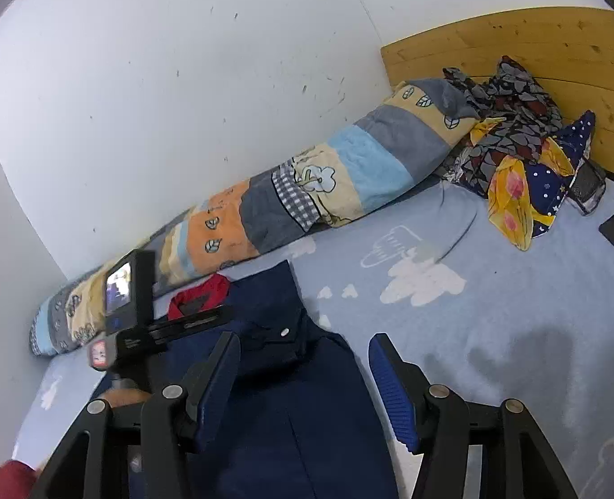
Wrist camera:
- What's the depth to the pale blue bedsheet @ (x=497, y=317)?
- 29cm
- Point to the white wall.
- (x=160, y=93)
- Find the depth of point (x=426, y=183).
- 66cm
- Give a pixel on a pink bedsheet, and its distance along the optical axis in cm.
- no pink bedsheet in view
